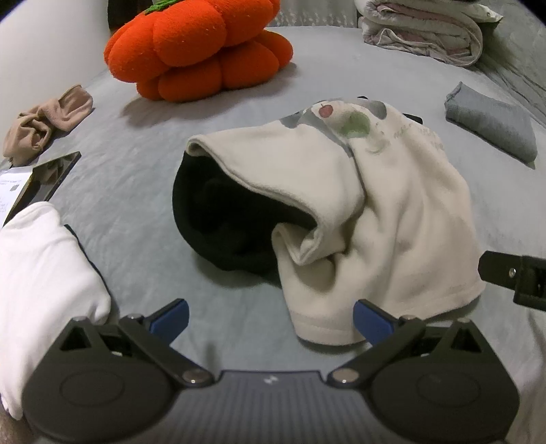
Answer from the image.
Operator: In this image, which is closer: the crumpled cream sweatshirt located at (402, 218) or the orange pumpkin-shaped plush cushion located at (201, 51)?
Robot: the crumpled cream sweatshirt
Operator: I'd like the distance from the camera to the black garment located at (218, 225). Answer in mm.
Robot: approx. 195 mm
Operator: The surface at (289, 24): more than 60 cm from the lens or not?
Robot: yep
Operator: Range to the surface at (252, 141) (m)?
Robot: approx. 0.195 m
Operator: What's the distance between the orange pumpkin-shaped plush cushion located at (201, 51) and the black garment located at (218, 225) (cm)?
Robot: approx. 31.9 cm
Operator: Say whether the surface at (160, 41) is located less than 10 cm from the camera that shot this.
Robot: nope
